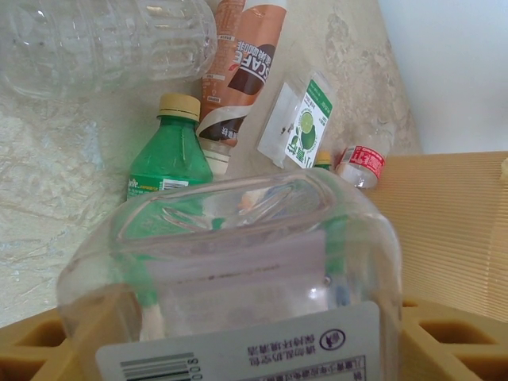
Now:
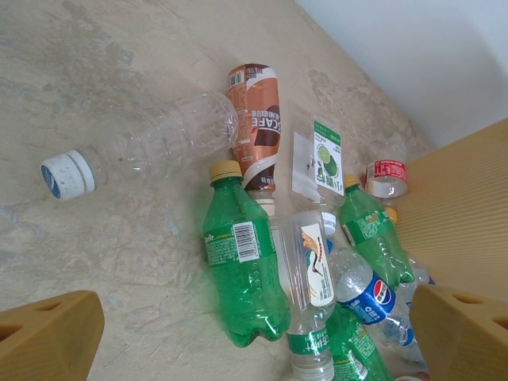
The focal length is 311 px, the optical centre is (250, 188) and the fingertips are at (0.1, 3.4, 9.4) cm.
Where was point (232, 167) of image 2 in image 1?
[191, 105]
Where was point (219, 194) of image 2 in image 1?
[163, 133]
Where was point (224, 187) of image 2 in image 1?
[172, 127]
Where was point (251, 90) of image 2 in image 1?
[248, 14]
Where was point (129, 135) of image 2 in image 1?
[41, 17]
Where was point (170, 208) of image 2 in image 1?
[97, 128]
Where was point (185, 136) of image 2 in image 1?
[133, 45]
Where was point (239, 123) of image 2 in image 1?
[217, 51]
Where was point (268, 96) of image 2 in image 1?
[267, 30]
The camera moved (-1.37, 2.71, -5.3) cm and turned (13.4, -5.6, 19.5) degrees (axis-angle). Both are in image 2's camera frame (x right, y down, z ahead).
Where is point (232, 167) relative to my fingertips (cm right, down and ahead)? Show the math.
Same point in image 1: (191, 105)
Lens distortion: small
With the camera's turn undone = (191, 105) rotated by (-13.4, 5.6, -19.5) degrees = (212, 197)
Disparity in y = 197 − 167 = 30 px
Pixels from centre = 197 − 188 = 9 px
Depth = (focal length × move down − pixels from centre × move ahead) ÷ disparity = (311 × 2.71 − 9 × (-5.3)) ÷ 30 = (842.81 − (-47.7)) ÷ 30 = 890.51 ÷ 30 = 29.7 cm
Right of the camera = (x − centre x) × depth ÷ focal length = (232 − 250) × 29.7 ÷ 311 = -1.7 cm
Down from the camera = (y − centre y) × depth ÷ focal length = (167 − 188) × 29.7 ÷ 311 = -2.0 cm
Offset = (right, down, depth) − fingertips = (-1.7, -2.0, 29.7) − (0.1, 3.4, 9.4) = (-1.8, -5.4, 20.3) cm
If I closed now, would that point be between the fingertips? no
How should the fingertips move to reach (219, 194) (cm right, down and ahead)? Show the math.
Same point in image 1: (163, 133)
Lens distortion: small
With the camera's turn undone = (163, 133) rotated by (-13.4, 5.6, -19.5) degrees = (194, 232)
Disparity in y = 232 − 194 = 38 px
Pixels from centre = 232 − 188 = 44 px
Depth = (focal length × move down − pixels from centre × move ahead) ÷ disparity = (311 × 2.71 − 44 × (-5.3)) ÷ 38 = (842.81 − (-233.2)) ÷ 38 = 1076.01 ÷ 38 = 28.3 cm
Right of the camera = (x − centre x) × depth ÷ focal length = (219 − 250) × 28.3 ÷ 311 = -2.8 cm
Down from the camera = (y − centre y) × depth ÷ focal length = (194 − 188) × 28.3 ÷ 311 = 0.5 cm
Offset = (right, down, depth) − fingertips = (-2.8, 0.5, 28.3) − (0.1, 3.4, 9.4) = (-2.9, -2.9, 18.9) cm
If I closed now, would that point be between the fingertips? no
